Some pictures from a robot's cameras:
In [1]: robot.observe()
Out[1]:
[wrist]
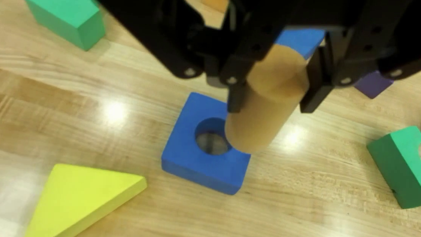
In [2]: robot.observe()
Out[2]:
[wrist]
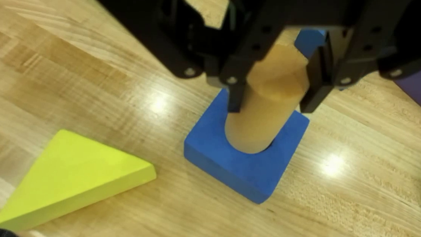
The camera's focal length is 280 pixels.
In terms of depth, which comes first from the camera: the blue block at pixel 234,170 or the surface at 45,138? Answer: the blue block at pixel 234,170
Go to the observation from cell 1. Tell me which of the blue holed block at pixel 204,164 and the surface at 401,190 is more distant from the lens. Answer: the surface at 401,190
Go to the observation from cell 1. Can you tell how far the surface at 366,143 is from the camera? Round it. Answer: 31 centimeters
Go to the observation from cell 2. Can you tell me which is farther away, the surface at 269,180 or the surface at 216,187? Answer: the surface at 216,187
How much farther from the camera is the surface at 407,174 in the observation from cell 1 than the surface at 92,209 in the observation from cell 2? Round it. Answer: 6 centimeters
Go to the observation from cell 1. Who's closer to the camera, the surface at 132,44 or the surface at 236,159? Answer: the surface at 236,159
